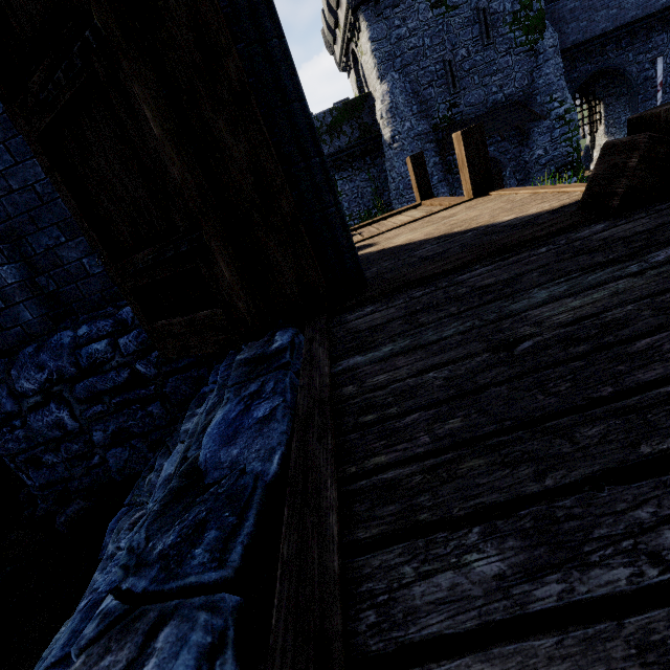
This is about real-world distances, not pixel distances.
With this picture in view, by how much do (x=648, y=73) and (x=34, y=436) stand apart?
120 ft

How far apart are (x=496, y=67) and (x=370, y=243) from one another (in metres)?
22.5

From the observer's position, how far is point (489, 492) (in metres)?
0.85

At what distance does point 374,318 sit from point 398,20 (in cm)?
2425

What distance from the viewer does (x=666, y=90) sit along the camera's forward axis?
23328 mm

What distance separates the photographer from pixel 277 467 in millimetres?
1333

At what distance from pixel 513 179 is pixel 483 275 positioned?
2435 centimetres

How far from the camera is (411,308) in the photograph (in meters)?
2.13

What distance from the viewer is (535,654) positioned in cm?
57

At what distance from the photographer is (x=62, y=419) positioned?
3.31 metres

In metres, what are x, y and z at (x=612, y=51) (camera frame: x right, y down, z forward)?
(18.56, -18.91, 22.38)

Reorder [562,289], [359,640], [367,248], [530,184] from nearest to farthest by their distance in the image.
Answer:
[359,640] < [562,289] < [367,248] < [530,184]

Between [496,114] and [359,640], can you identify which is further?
[496,114]

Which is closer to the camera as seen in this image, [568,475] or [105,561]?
[568,475]

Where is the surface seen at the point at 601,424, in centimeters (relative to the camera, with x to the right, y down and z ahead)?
(73, 24, 91)

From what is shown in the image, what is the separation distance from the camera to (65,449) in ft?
11.3

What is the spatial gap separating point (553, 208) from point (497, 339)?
239 centimetres

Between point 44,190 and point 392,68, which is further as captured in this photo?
point 392,68

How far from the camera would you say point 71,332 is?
344 centimetres

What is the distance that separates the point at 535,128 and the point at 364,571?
2684cm

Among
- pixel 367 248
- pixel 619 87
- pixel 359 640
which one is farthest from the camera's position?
pixel 619 87

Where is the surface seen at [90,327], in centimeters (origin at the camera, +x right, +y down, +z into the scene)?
(-249, -8, 342)

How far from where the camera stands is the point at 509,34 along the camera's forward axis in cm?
1914
